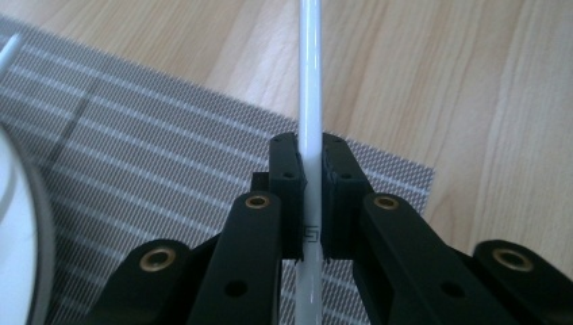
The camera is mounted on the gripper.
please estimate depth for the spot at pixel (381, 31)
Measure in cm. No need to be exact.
15 cm
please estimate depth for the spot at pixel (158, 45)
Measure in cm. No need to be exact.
16 cm
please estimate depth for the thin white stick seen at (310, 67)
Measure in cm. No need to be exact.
10 cm
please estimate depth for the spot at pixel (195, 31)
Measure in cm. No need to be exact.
16 cm
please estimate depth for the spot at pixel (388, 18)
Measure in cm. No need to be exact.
16 cm
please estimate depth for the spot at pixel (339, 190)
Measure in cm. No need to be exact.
8 cm
